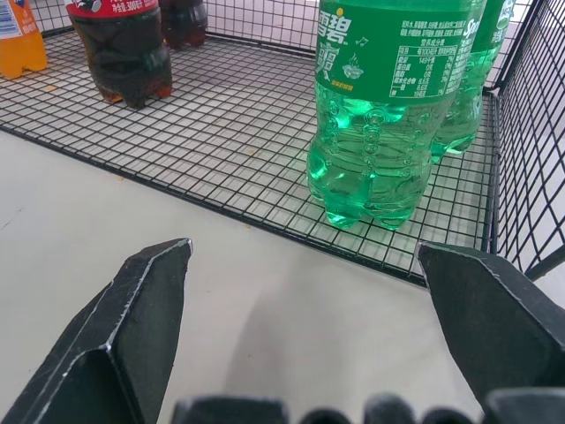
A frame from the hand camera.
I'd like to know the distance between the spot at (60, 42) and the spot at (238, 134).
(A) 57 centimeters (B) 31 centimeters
(B) 31 centimeters
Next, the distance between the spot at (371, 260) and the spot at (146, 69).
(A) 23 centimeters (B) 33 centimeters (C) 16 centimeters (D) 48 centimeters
(A) 23 centimeters
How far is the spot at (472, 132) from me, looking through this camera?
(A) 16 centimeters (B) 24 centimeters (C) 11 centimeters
(B) 24 centimeters
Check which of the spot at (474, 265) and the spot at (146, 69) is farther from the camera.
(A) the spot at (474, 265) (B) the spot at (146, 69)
(B) the spot at (146, 69)
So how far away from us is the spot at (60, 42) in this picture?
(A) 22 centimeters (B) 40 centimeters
(B) 40 centimeters
